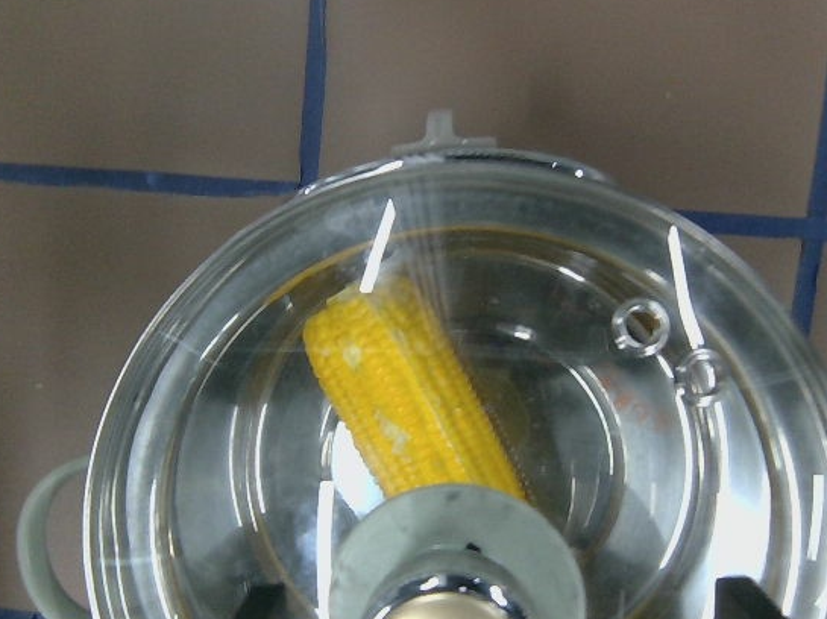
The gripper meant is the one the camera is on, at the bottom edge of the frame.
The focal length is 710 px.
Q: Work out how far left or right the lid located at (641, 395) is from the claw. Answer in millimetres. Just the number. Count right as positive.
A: 72
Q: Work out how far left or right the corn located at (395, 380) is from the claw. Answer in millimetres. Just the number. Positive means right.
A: -30
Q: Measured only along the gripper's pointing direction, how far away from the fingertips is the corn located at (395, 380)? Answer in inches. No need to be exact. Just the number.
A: 4
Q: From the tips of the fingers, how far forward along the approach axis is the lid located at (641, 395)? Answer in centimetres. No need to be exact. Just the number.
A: 14
